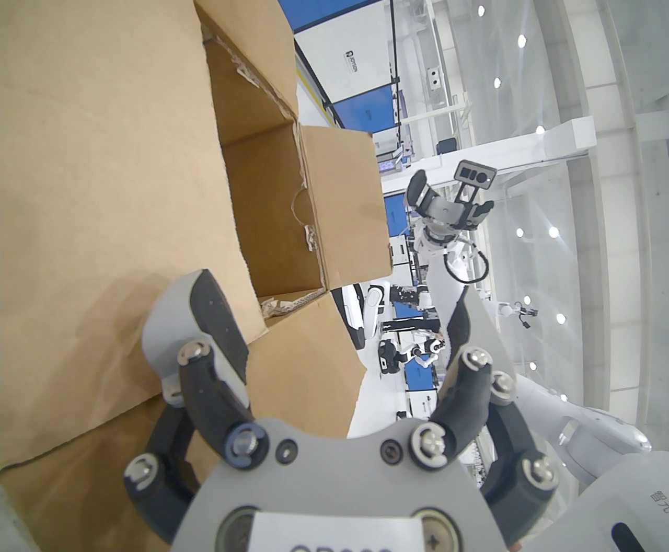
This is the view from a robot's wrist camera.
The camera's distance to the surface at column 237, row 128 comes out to 315 mm.
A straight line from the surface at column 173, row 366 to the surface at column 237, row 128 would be 331 mm long.
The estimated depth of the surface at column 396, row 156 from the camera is 5245 mm.
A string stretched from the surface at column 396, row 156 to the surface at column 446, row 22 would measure 2962 mm.
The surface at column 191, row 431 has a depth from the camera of 81 mm.
